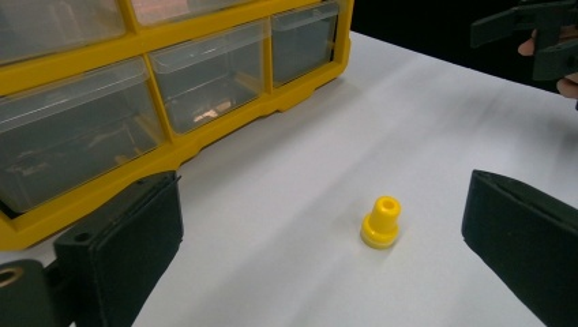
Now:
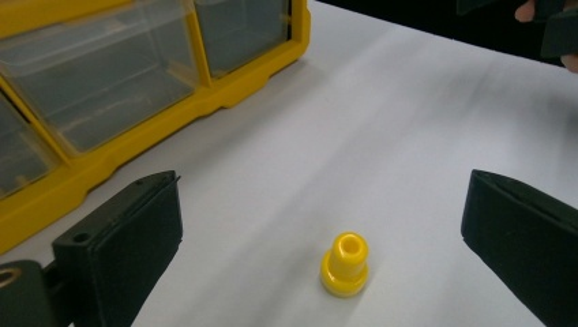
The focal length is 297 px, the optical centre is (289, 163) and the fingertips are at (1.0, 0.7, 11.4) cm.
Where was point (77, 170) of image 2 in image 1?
[176, 147]
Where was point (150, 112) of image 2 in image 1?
[227, 109]
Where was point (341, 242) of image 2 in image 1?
[381, 201]
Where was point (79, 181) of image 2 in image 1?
[177, 155]
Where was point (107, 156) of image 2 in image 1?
[196, 138]
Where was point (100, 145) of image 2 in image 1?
[192, 129]
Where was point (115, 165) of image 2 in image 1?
[200, 146]
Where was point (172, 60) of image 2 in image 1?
[240, 72]
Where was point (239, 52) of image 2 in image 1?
[293, 68]
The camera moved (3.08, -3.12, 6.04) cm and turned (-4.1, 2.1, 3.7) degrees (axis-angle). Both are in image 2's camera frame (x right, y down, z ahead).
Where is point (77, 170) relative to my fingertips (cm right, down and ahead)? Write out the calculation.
In image 1: (176, 147)
Lens distortion: small
Without the rotation = (176, 147) rotated by (4.1, -2.1, -3.7) degrees = (161, 133)
Shift in x = 161 − 77 = 84 px
Pixels from centre = 161 − 289 = -128 px
Depth = (focal length × move right − pixels from centre × move ahead) ÷ shift = (297 × 3.08 − (-128) × 6.04) ÷ 84 = (914.76 − (-773.12)) ÷ 84 = 1687.88 ÷ 84 = 20.1 cm
Right of the camera ≈ -14.6 cm
Down from the camera ≈ 0.5 cm
Offset = (right, down, depth) − fingertips = (-14.6, 0.5, 20.1) − (1.0, 0.7, 11.4) = (-15.6, -0.2, 8.7) cm
Is that point where the fingertips would close? no
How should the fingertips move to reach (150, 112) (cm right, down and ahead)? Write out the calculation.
In image 1: (227, 109)
Lens distortion: small
Without the rotation = (227, 109) rotated by (4.1, -2.1, -3.7) degrees = (210, 91)
Shift in x = 210 − 150 = 60 px
Pixels from centre = 210 − 289 = -79 px
Depth = (focal length × move right − pixels from centre × move ahead) ÷ shift = (297 × 3.08 − (-79) × 6.04) ÷ 60 = (914.76 − (-477.16)) ÷ 60 = 1391.92 ÷ 60 = 23.2 cm
Right of the camera = (x − centre x) × depth ÷ focal length = (150 − 289) × 23.2 ÷ 297 = -10.9 cm
Down from the camera = (y − centre y) × depth ÷ focal length = (112 − 163) × 23.2 ÷ 297 = -4.0 cm
Offset = (right, down, depth) − fingertips = (-10.9, -4.0, 23.2) − (1.0, 0.7, 11.4) = (-11.9, -4.7, 11.8) cm
Is that point where the fingertips would close? no
